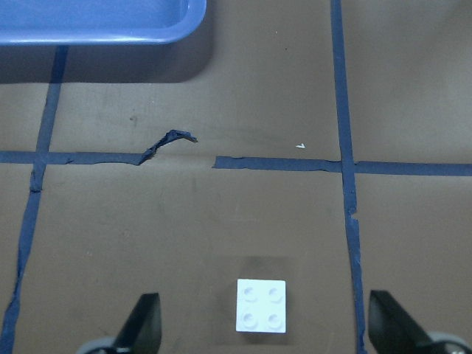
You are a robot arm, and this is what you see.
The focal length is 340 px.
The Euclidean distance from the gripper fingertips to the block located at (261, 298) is 2.4 inches.
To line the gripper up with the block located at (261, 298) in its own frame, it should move 0.1 inches to the right and 1.0 inches down.
